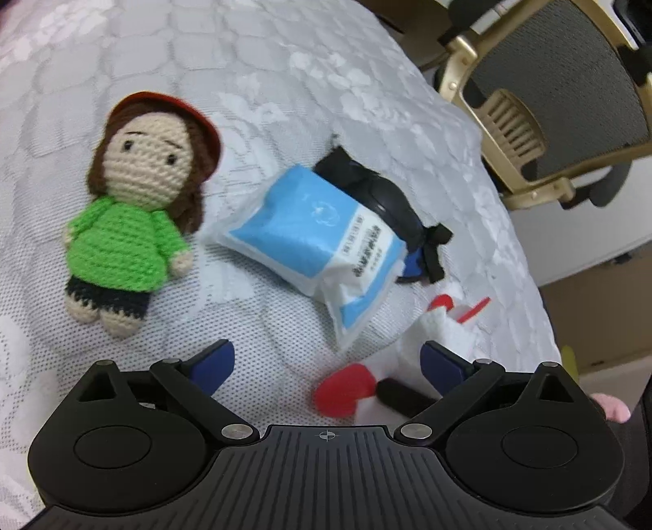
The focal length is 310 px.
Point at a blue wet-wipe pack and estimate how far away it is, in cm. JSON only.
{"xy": [318, 237], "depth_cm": 17.5}
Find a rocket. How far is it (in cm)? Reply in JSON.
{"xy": [346, 387], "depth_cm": 17.8}
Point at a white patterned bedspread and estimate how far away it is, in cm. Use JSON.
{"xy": [285, 82], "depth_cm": 27.6}
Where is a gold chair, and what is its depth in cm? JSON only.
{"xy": [542, 122], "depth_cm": 53.6}
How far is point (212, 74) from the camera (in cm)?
23.1
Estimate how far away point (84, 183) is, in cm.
14.9
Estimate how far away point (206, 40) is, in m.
0.242
